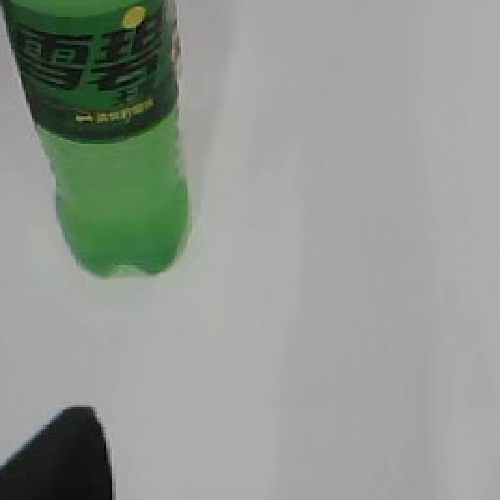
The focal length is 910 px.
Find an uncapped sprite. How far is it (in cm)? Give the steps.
Pixel: (103, 96)
Edge pixels: (21, 79), (178, 62)
Size in pixels = √((178 − 21)² + (79 − 62)²) = 158 px
True size ≈ 5.6 cm
Depth = focal length × true size ÷ size in pixels = 910 × 5.6 ÷ 158 = 32.3 cm
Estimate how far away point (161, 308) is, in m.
0.410
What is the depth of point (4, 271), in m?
0.420
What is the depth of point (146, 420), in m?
0.376
